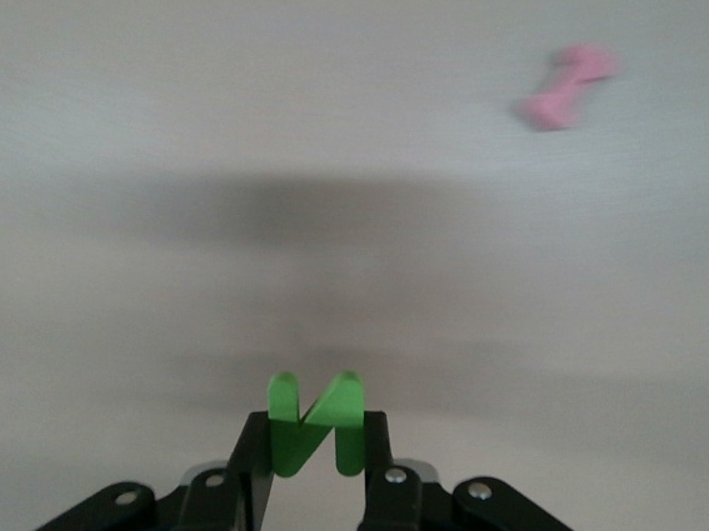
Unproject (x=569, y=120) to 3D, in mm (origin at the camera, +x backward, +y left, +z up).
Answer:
(-196, -88, 59)

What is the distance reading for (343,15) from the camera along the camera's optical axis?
20.2 cm

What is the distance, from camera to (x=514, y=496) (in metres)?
0.107

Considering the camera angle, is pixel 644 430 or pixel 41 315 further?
pixel 41 315

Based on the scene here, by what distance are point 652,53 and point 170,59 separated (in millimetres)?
202

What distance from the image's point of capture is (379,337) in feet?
0.734

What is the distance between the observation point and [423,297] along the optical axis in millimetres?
217

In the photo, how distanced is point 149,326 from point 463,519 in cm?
18.6

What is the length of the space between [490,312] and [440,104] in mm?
93

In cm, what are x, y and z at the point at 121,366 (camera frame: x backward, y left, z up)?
(-24.6, 11.9, -5.2)

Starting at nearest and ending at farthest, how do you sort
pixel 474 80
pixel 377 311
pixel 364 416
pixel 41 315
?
pixel 364 416 → pixel 474 80 → pixel 377 311 → pixel 41 315

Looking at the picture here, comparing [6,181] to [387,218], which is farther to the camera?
[6,181]

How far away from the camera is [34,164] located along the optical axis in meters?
0.234

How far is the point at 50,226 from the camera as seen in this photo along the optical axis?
0.238 metres

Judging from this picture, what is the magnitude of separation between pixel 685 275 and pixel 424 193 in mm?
113

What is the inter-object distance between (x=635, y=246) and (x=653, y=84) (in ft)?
0.213

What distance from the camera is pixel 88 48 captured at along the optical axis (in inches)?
8.65

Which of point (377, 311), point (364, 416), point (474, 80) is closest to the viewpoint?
point (364, 416)

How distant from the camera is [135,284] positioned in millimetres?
237

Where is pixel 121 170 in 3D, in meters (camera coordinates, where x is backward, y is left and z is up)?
(-0.228, 0.111, 0.045)

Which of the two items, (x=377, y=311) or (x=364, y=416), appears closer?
(x=364, y=416)

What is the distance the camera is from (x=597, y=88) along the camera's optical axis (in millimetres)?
193
